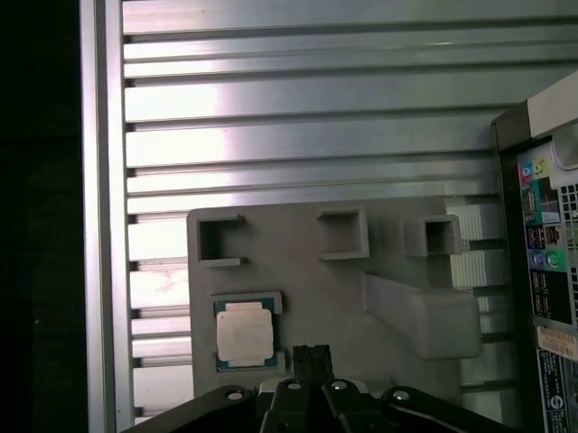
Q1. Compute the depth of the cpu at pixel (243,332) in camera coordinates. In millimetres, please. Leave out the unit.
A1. 276

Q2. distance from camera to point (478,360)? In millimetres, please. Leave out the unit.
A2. 300

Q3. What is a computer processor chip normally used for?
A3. It is used to carry out a computer's instructions and calculations.

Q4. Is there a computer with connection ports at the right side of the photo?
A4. Yes, part of a computer with several ports is visible at the right edge.

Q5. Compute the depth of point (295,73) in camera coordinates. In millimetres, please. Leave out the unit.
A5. 314

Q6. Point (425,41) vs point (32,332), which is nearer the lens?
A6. point (425,41)

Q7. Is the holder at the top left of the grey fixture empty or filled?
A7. The holder at the top left of the grey fixture is empty.

